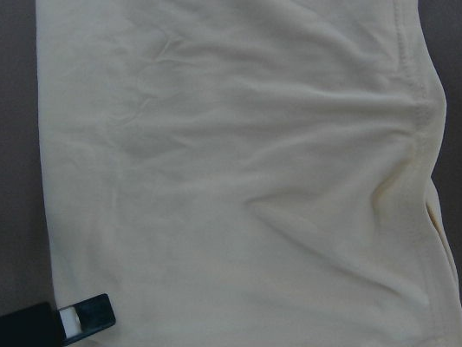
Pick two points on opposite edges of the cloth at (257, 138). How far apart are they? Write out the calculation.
True span ≈ 29.0 cm
Edges: (41, 138), (440, 138)
Span in the image = 440 - 41 = 399 px
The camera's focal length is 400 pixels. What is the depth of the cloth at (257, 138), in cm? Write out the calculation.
Depth = focal length * true span / span in the image = 400 * 29.0 / 399 = 29.1 cm
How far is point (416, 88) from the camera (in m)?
0.269
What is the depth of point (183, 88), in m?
0.305
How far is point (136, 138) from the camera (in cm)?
31.0
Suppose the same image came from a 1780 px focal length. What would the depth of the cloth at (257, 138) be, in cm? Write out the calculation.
Depth = focal length * true span / span in the image = 1780 * 29.0 / 399 = 129.4 cm
